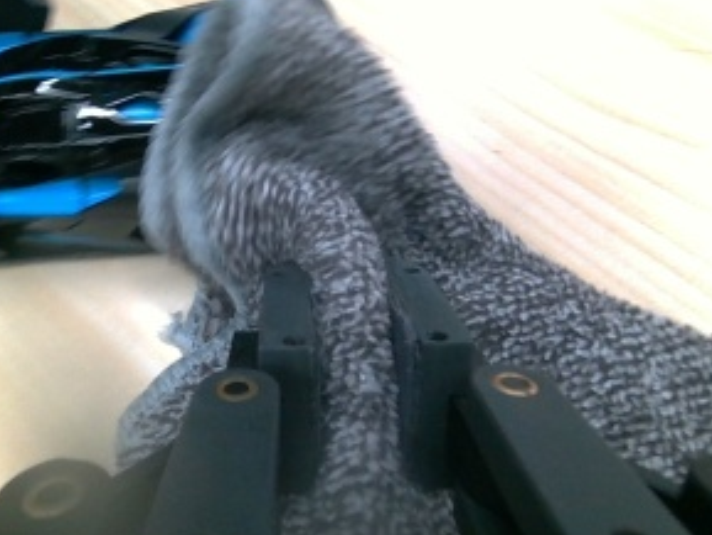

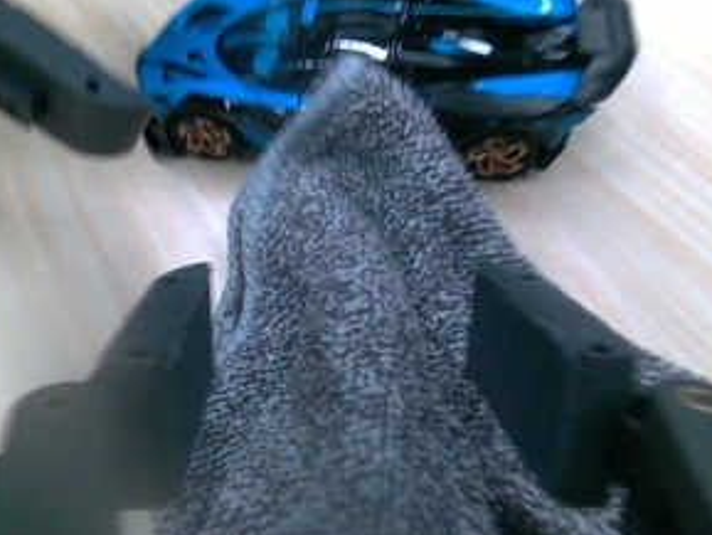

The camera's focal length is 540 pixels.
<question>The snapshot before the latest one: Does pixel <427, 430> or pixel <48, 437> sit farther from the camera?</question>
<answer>pixel <48, 437></answer>
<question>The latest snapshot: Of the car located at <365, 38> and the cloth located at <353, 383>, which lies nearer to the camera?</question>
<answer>cloth</answer>
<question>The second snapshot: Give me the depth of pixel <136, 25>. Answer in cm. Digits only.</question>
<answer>21.1</answer>
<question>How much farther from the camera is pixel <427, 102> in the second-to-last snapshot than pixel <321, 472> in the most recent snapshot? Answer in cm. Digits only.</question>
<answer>6.5</answer>
